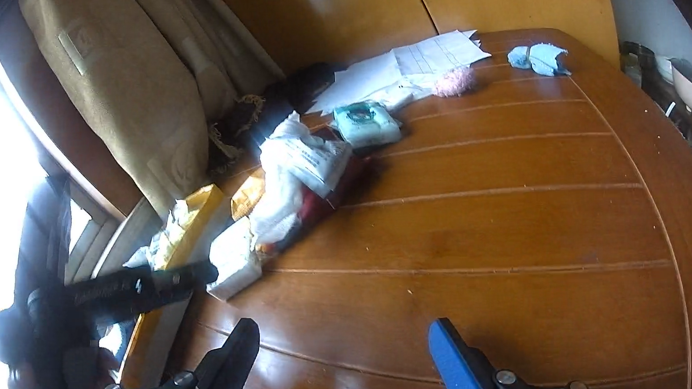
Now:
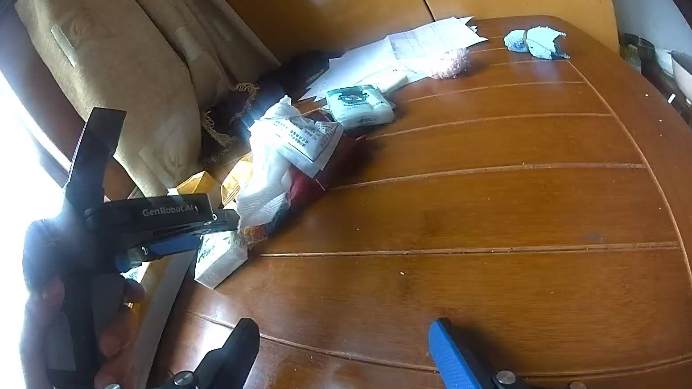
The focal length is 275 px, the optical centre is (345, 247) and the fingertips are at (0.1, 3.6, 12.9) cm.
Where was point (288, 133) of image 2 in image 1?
[299, 153]
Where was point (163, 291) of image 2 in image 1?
[174, 304]
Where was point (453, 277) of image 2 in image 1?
[458, 296]
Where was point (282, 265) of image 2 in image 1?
[294, 281]
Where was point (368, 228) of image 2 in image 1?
[378, 247]
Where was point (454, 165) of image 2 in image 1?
[459, 186]
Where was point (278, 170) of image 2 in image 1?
[291, 190]
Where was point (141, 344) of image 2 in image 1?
[151, 355]
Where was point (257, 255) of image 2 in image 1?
[269, 271]
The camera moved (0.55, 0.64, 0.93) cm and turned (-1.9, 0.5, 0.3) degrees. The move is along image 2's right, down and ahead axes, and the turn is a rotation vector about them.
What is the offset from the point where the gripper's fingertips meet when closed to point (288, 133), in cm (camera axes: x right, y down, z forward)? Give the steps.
Same point in image 1: (299, 153)
Lens distortion: too large to triangulate
Estimated depth ≈ 20.1 cm
Right of the camera ≈ -4.5 cm
Down from the camera ≈ -9.0 cm
Offset = (right, down, depth) - fingertips = (-4.5, -9.0, 20.1) - (0.1, 3.6, 12.9) = (-4.6, -12.6, 7.2) cm
If I closed now, would that point be between the fingertips? no
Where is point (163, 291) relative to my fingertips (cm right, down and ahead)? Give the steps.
Same point in image 1: (174, 304)
Lens distortion: too large to triangulate
Estimated depth ≈ 24.3 cm
Right of the camera ≈ -19.3 cm
Down from the camera ≈ 4.7 cm
Offset = (right, down, depth) - fingertips = (-19.3, 4.7, 24.3) - (0.1, 3.6, 12.9) = (-19.4, 1.1, 11.4) cm
If I closed now, would that point be between the fingertips? no
